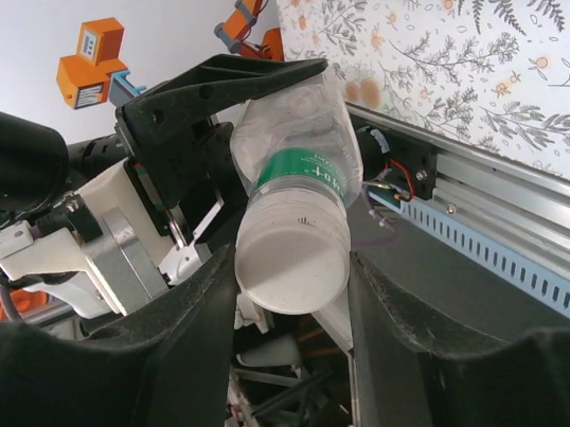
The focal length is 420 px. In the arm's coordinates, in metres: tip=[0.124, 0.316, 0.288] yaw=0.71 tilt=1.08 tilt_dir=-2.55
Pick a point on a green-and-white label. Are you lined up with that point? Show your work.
Green-and-white label: at (290, 161)
Going straight down, the gripper lands: right of the picture
Error right in the picture ~ -0.038 m
Error up in the picture ~ 0.009 m
Picture right, in the arm's axes = (cos(yaw), sin(yaw)) = (cos(0.71), sin(0.71)) = (0.758, 0.652)
Picture up, in the arm's axes = (-sin(yaw), cos(yaw)) = (-0.652, 0.758)
Move = error right * picture right + error up * picture up = -0.038 * (0.758, 0.652) + 0.009 * (-0.652, 0.758) = (-0.035, -0.018) m
New position = tip + move = (0.124, 0.316) + (-0.035, -0.018) = (0.089, 0.298) m
Length of the move = sqrt((-0.035)**2 + (-0.018)**2) = 0.039 m
Lined up (within 0.02 m)? 0.039 >= 0.02, so no
